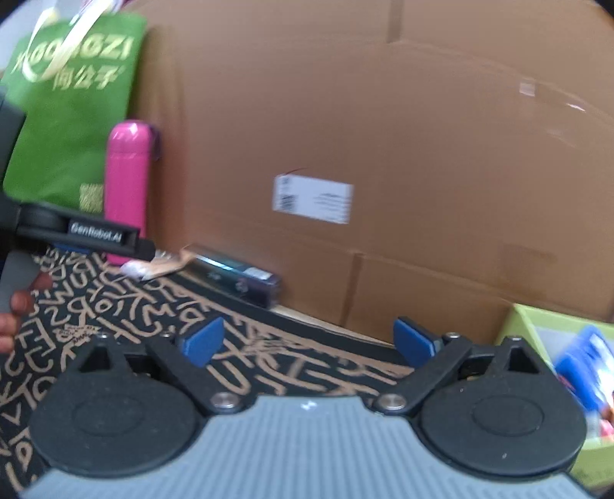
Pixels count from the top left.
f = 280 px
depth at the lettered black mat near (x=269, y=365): 26 centimeters
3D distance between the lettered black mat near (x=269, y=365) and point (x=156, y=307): 16 centimeters
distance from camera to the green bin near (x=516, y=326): 23 centimeters
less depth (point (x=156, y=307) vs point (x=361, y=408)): Point (x=361, y=408)
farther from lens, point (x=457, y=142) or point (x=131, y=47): Point (x=131, y=47)
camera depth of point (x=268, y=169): 32 centimeters
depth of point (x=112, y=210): 34 centimeters
